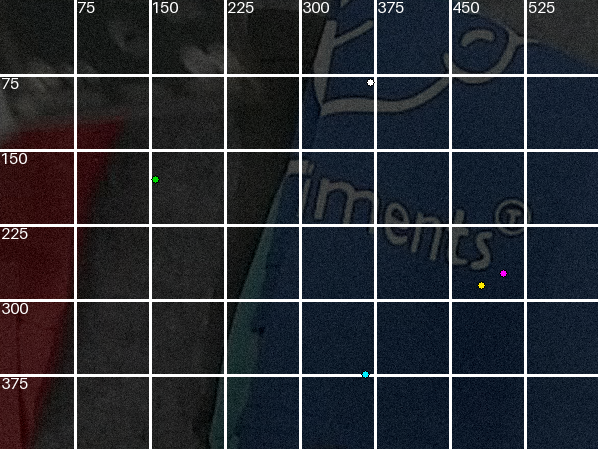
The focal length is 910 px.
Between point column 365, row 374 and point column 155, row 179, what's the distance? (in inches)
4.2

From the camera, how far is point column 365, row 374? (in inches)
10.9

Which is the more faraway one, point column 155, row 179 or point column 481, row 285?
point column 155, row 179

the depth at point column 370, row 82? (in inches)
11.5

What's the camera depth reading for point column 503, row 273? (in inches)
11.2

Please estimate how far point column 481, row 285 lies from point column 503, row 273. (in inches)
0.3

